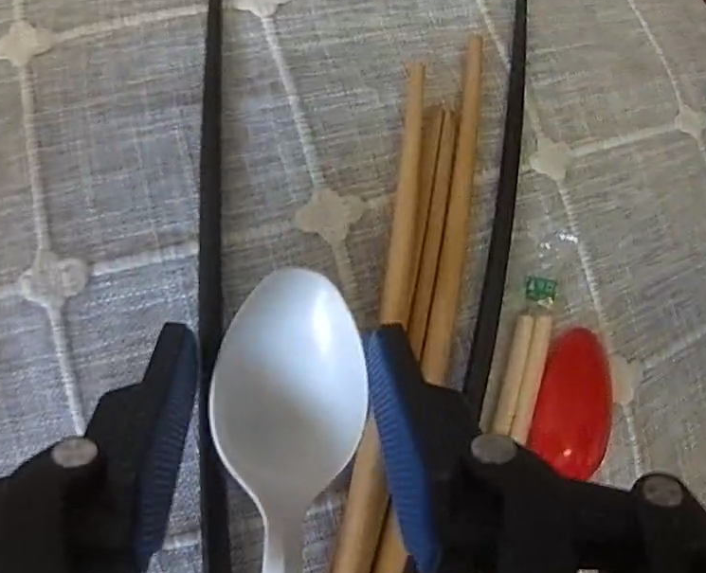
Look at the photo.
(1) Between the spot at column 132, row 162 and the spot at column 599, row 272, which is nearer the lens?
(1) the spot at column 132, row 162 (2) the spot at column 599, row 272
Solution: 1
(2) Please identify which of the spot at column 62, row 437 and the spot at column 443, row 200 is nearest the camera.
(1) the spot at column 443, row 200 (2) the spot at column 62, row 437
Solution: 2
(3) So how far away from us is the spot at column 13, row 349 in this picture?
(1) 1.2 centimetres (2) 12.3 centimetres (3) 2.7 centimetres (4) 5.7 centimetres
Solution: 2
